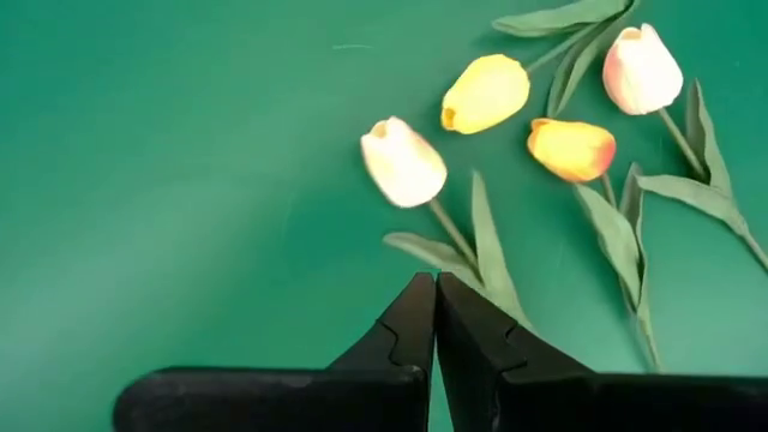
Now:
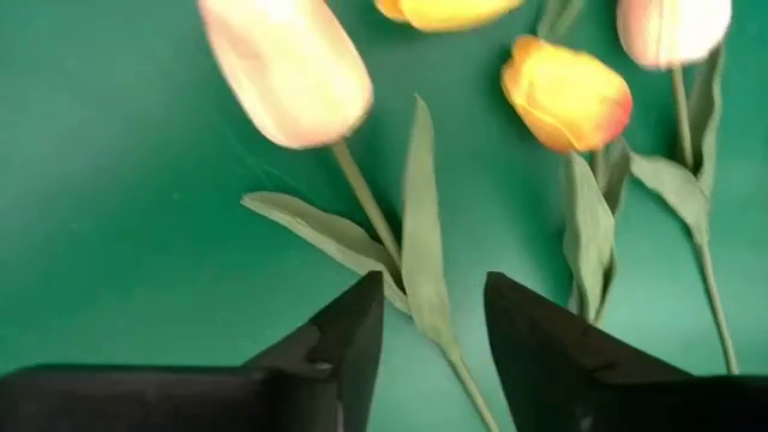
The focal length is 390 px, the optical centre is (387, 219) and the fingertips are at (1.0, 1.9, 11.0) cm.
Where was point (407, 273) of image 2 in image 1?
[483, 272]
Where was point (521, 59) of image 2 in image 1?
[535, 133]
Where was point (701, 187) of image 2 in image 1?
[717, 191]
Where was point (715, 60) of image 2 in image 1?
[696, 96]
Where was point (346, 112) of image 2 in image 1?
[434, 185]
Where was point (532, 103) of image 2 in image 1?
[547, 157]
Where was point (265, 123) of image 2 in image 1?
[393, 198]
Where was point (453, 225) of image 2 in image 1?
[513, 239]
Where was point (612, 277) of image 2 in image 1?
[644, 265]
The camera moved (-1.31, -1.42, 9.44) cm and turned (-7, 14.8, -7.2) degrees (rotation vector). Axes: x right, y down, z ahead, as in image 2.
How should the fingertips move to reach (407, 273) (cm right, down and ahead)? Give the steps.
Same point in image 1: (483, 272)
Lens distortion: small
Without the rotation = (483, 272) rotated by (7, -14.8, 7.2) degrees = (376, 228)
Parallax in y = 228 - 273 = -45 px
Pixels from centre = 228 - 219 = 9 px
Depth = (focal length · move down - pixels from centre · move ahead) / parallax = (390 · (-1.42) - 9 · 9.44) / (-45) = (-553.8 - 84.96) / (-45) = -638.76 / (-45) = 14.2 cm
Right of the camera = (x - centre x) · depth / focal length = (407 - 387) · 14.2 / 390 = 0.7 cm
Down from the camera = (y - centre y) · depth / focal length = (273 - 219) · 14.2 / 390 = 2.0 cm
From the fingertips = (right, down, depth) - fingertips = (0.7, 2.0, 14.2) - (1.0, 1.9, 11.0) = (-0.3, 0.1, 3.2) cm
If I closed now, would that point be between the fingertips? no
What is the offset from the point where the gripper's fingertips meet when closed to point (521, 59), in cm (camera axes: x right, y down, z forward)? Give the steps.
Same point in image 1: (535, 133)
Lens distortion: small
Without the rotation = (535, 133) rotated by (7, -14.8, 7.2) degrees = (443, 101)
Parallax in x = 443 - 521 = -78 px
Pixels from centre = 443 - 387 = 56 px
Depth = (focal length · move right - pixels from centre · move ahead) / parallax = (390 · (-1.31) - 56 · 9.44) / (-78) = (-510.9 - 528.64) / (-78) = -1039.54 / (-78) = 13.3 cm
Right of the camera = (x - centre x) · depth / focal length = (521 - 387) · 13.3 / 390 = 4.6 cm
Down from the camera = (y - centre y) · depth / focal length = (59 - 219) · 13.3 / 390 = -5.5 cm
From the fingertips = (right, down, depth) - fingertips = (4.6, -5.5, 13.3) - (1.0, 1.9, 11.0) = (3.6, -7.4, 2.3) cm
If I closed now, would that point be between the fingertips? no
